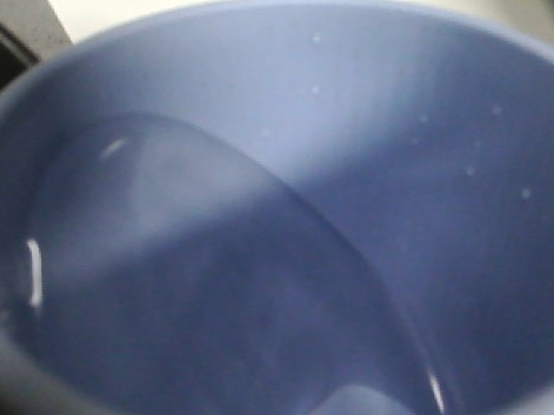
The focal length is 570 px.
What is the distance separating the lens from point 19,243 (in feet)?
0.25

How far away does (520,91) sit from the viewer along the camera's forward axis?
0.276 feet

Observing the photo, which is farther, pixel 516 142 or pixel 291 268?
pixel 291 268

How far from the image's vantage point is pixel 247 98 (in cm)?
11.0

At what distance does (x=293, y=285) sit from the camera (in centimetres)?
10.7

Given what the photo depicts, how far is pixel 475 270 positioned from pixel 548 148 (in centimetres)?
2.3

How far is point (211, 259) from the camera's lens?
10.0 centimetres

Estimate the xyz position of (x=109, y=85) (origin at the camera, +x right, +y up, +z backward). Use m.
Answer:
(-0.026, 0.019, -0.090)

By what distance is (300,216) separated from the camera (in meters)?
0.11

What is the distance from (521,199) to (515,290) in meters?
0.01

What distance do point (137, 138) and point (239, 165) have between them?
2.1 centimetres

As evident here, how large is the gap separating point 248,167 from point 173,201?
18mm

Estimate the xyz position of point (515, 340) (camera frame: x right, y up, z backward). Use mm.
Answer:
(34, -19, -83)

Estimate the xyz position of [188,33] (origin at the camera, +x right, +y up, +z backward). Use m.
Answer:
(-0.015, 0.029, -0.096)

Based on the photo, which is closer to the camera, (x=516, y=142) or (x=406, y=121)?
(x=516, y=142)

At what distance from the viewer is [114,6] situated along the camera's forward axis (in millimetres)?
415

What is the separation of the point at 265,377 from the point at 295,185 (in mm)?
36

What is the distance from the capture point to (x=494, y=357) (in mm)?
88

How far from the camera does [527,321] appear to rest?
0.08 m
